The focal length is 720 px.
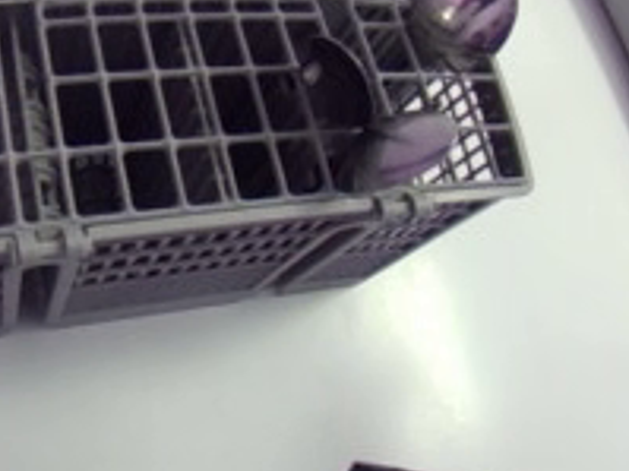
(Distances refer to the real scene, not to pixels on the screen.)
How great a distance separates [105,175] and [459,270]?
224 millimetres

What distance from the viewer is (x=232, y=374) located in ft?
0.96

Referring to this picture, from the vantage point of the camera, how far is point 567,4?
0.49 m

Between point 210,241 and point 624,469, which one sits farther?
point 624,469

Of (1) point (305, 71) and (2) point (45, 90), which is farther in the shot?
(1) point (305, 71)

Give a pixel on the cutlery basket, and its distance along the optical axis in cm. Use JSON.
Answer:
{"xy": [134, 102], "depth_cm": 19.4}

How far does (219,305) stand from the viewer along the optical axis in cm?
30.2

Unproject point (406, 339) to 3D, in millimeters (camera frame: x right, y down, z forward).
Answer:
(44, 48, 335)

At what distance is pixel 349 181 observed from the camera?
19.9cm

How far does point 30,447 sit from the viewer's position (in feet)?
0.82

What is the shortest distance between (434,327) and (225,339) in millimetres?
107

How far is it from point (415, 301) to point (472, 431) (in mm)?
68

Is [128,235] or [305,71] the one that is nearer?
[128,235]

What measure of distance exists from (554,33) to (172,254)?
0.37 m

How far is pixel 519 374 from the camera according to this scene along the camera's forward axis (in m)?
0.36

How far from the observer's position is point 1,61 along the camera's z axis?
17.8 centimetres

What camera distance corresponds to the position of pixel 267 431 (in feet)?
0.96

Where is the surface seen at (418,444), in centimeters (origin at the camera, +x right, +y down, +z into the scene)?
(5.1, 9.4, 32.0)
